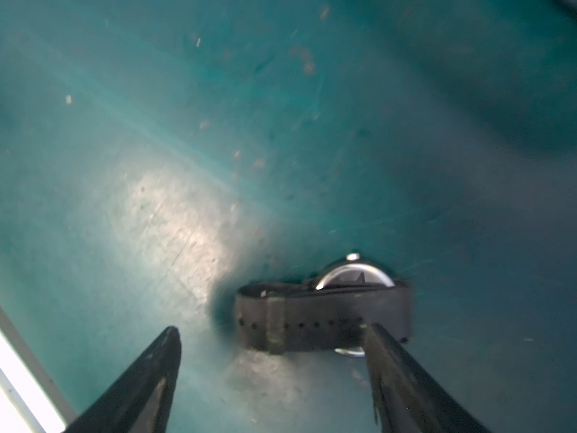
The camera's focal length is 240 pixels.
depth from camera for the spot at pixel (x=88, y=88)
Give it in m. approximately 0.115 m
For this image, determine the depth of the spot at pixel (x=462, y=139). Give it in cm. approximately 12.2 cm
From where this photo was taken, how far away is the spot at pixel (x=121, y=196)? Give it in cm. approximately 11.6 cm
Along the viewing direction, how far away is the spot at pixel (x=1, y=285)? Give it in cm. approximately 11.5 cm
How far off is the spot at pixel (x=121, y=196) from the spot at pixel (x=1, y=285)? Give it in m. approximately 0.080 m
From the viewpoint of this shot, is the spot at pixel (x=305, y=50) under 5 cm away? no
